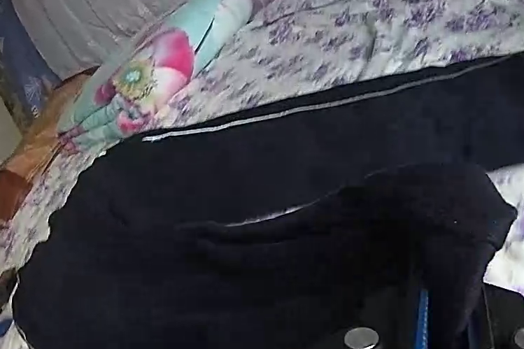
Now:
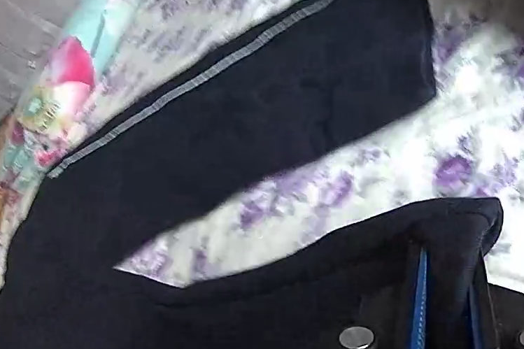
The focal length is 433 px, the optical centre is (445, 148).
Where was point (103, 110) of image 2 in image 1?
[201, 102]
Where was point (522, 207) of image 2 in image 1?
out of view
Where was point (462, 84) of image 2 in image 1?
out of view
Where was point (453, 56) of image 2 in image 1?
out of view
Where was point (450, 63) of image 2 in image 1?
out of view
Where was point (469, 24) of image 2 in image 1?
out of view
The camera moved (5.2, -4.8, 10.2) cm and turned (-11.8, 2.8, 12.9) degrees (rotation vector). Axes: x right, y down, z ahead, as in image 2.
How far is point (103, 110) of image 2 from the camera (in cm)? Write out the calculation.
Match in image 1: (201, 102)
Lens distortion: too large to triangulate
Depth by eye: about 48.1 cm
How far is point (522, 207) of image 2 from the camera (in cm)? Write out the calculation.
Match in image 1: out of view, so can't triangulate
Depth by eye: about 14.4 cm
